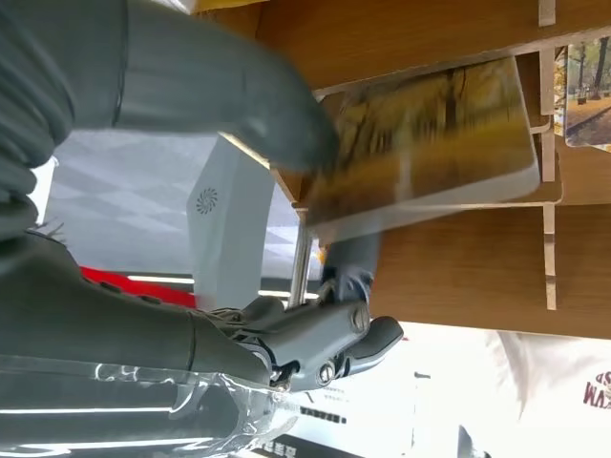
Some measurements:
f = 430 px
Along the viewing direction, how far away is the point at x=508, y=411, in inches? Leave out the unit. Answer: 26.9
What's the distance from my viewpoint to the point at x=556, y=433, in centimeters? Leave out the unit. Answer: 66.5
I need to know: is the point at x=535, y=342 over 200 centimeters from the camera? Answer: No.
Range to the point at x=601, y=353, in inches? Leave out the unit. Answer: 25.8
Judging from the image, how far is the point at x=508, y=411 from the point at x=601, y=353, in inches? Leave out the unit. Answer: 6.8
